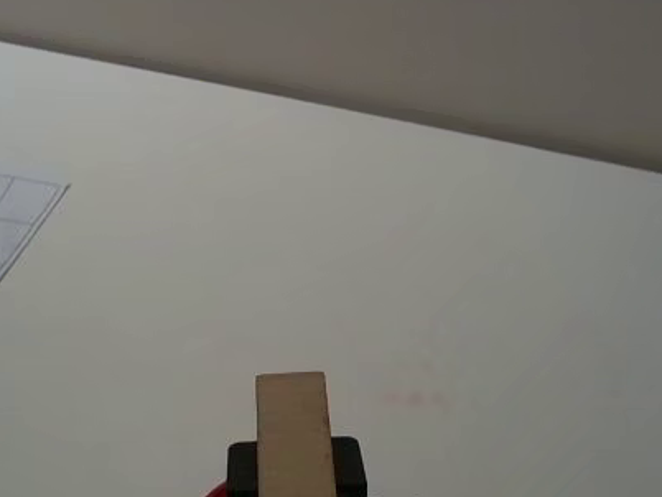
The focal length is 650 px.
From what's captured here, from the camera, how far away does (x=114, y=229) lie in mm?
312

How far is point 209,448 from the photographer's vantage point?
0.235 m

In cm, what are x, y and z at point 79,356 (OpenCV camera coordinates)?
(-10.4, 4.5, 26.0)

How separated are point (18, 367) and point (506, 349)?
20.3cm

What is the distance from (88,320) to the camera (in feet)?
0.900

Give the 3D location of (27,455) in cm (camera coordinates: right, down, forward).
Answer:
(-11.2, 7.6, 22.6)

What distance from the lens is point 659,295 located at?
301 mm

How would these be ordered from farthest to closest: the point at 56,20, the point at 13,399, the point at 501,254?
the point at 56,20 → the point at 501,254 → the point at 13,399

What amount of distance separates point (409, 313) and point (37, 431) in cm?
16.1

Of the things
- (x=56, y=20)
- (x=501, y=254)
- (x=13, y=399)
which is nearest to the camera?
(x=13, y=399)

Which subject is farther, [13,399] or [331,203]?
[331,203]

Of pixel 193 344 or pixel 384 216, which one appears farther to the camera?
pixel 384 216

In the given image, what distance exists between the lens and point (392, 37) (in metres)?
0.351

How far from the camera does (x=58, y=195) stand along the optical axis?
0.325 metres

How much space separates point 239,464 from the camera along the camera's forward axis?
156 millimetres

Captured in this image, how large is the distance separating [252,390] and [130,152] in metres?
0.165

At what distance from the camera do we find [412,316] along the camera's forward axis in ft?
0.942

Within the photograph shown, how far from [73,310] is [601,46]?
27.5 centimetres

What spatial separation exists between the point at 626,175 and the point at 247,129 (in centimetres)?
20.1

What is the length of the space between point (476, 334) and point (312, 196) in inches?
4.28

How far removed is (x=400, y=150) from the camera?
1.169 feet

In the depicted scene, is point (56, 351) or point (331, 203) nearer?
point (56, 351)

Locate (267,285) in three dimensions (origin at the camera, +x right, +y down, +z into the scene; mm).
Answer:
(-29, 17, 296)
